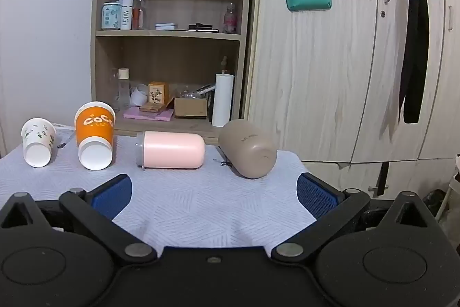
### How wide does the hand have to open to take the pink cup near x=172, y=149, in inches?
Probably around 2.5 in.

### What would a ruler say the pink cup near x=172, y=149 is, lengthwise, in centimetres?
Roughly 11.3 cm at its longest.

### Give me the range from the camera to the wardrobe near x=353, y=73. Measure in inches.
It's 27.4 in away.

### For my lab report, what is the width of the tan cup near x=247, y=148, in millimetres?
My estimate is 84 mm.

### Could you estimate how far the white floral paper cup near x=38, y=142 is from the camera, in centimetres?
36.6 cm, roughly.

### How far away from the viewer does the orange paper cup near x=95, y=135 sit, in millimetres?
Its depth is about 402 mm.

